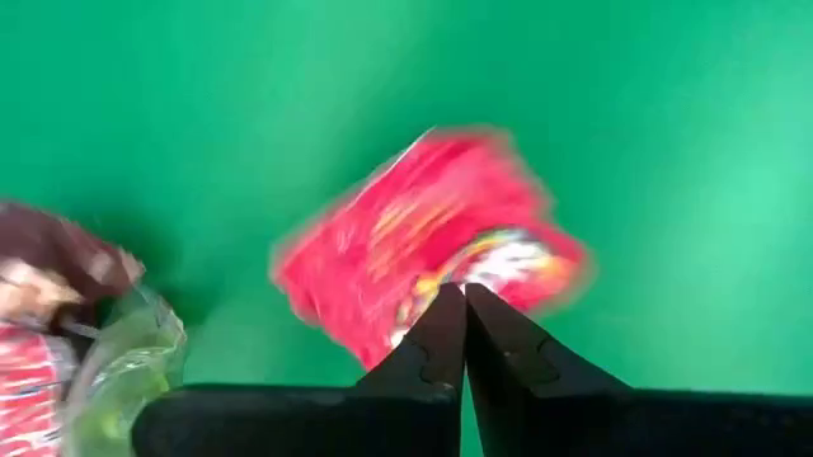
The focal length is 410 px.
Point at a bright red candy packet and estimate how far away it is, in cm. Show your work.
Position in the image: (441, 224)
Edges: (327, 333), (533, 184)
Span in the image = √((533 − 327)² + (333 − 184)²) = 254 px
Actual span ≈ 8.3 cm
Distance = focal length × actual span / span in the image = 410 × 8.3 / 254 = 13.4 cm
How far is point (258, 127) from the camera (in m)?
0.12
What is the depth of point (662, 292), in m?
0.15
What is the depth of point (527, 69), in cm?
13.0
